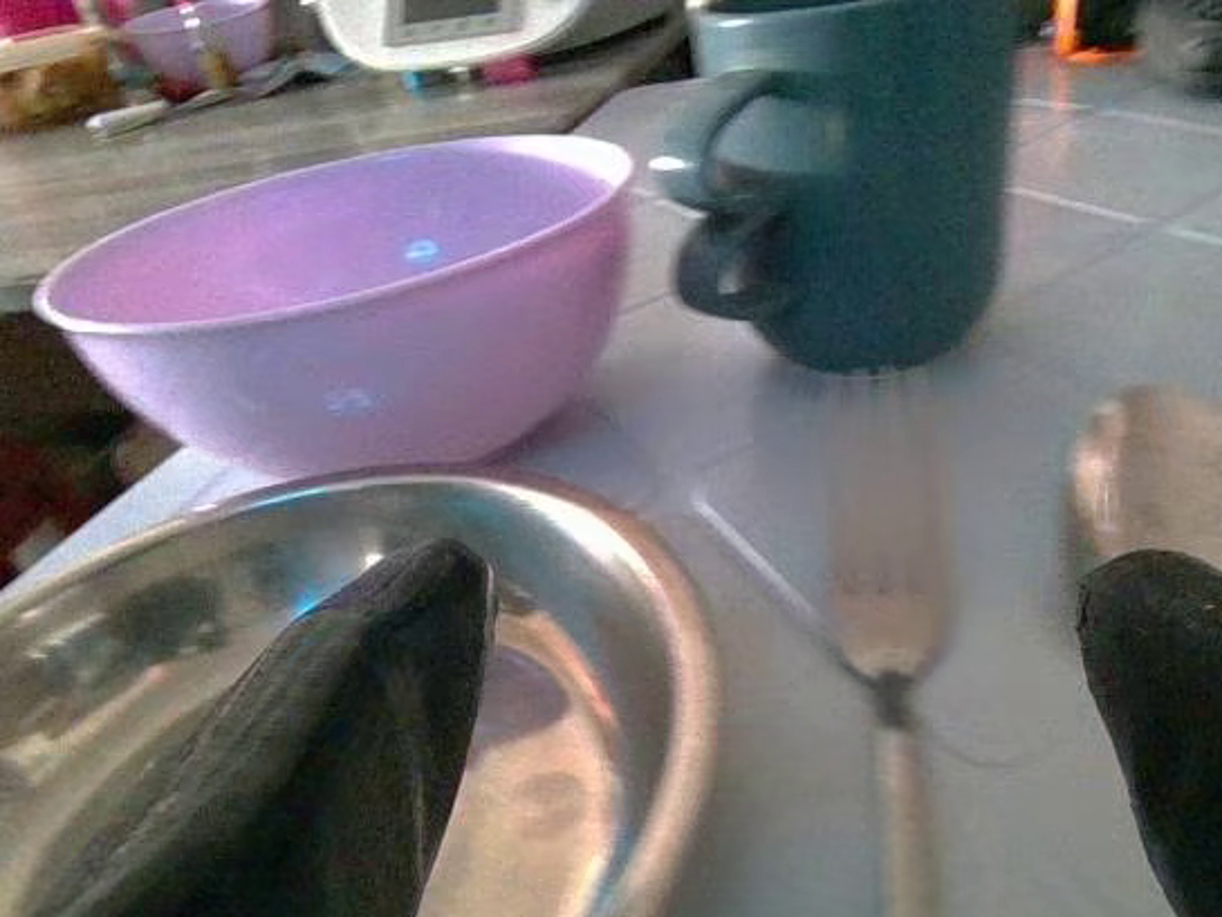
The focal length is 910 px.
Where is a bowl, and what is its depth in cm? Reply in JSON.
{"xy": [400, 303], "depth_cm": 17.0}
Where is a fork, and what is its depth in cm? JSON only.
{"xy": [889, 599], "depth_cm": 17.1}
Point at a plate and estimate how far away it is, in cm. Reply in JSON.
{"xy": [586, 783], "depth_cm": 14.3}
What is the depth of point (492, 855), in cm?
13.7
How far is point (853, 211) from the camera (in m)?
0.211
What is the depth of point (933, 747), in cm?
14.4
